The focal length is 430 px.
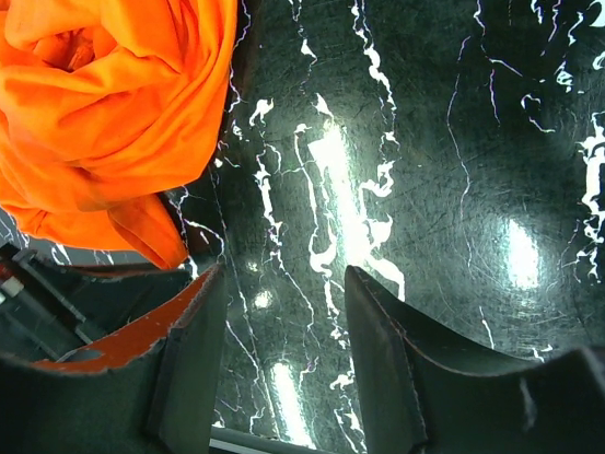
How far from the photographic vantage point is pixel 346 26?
23.7 cm

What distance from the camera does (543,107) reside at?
213 millimetres

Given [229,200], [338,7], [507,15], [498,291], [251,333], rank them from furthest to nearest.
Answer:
[251,333] → [229,200] → [498,291] → [338,7] → [507,15]

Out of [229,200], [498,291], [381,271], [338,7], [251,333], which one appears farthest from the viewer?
[251,333]

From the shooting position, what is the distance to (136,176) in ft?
0.99

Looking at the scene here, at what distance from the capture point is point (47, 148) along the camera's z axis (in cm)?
26.2

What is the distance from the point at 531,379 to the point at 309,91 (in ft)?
0.78

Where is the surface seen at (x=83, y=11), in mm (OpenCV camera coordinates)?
(-138, -136, 261)

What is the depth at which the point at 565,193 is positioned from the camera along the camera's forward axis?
0.22 meters

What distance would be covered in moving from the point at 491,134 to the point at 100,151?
0.782ft

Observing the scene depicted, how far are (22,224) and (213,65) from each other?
254 mm

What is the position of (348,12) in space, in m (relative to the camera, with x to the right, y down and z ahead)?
(0.025, -0.119, 0.234)

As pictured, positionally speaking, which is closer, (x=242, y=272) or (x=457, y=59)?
(x=457, y=59)

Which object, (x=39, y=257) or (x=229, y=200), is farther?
(x=229, y=200)

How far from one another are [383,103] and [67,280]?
0.699ft

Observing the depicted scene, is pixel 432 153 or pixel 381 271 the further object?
pixel 381 271

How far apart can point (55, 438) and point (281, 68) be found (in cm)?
24.6

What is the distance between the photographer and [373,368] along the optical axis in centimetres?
10.3

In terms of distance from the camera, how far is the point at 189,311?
3.96 inches

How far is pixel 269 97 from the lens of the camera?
0.892 feet

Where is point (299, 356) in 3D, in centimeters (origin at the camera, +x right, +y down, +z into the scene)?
(-0.3, 10.2, 34.2)

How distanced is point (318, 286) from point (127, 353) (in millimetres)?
238

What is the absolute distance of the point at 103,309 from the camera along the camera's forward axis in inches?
10.58
